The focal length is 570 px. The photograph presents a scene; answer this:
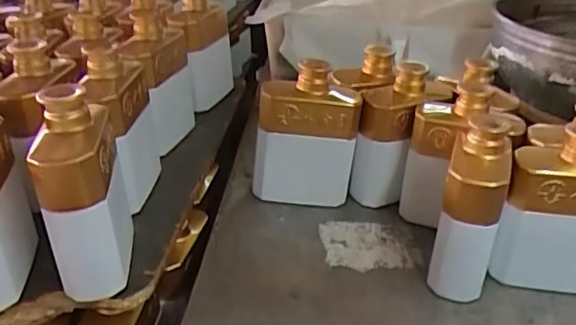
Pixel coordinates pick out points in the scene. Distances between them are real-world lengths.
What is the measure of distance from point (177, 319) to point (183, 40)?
413 mm

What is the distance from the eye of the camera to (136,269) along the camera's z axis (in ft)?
1.739

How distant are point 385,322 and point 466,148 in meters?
0.176

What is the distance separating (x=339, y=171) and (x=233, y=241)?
15.2cm

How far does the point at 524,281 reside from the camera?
0.554 metres

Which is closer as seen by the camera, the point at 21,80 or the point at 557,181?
the point at 557,181

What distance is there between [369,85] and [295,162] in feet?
0.417

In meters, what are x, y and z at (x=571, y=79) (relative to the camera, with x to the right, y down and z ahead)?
(0.313, -0.091, 0.626)

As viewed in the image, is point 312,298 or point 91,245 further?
point 312,298

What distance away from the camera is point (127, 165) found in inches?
23.60

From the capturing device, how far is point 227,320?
0.508 m

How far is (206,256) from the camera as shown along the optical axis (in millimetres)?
591

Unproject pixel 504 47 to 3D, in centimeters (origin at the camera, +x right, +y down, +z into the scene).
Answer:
(27.1, -14.4, 70.9)

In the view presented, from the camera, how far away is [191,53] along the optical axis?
2.637 ft

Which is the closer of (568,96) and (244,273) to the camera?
(244,273)

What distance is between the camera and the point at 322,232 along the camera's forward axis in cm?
63.0

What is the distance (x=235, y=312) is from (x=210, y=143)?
1.169ft

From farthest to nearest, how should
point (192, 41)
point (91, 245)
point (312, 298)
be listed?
point (192, 41)
point (312, 298)
point (91, 245)

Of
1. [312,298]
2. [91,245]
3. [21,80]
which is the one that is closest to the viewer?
[91,245]

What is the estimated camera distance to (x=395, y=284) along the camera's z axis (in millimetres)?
563

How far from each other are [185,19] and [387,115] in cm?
41.9

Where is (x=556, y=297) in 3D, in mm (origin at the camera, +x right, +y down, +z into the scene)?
(260, 131, 551)

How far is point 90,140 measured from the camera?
1.590 feet
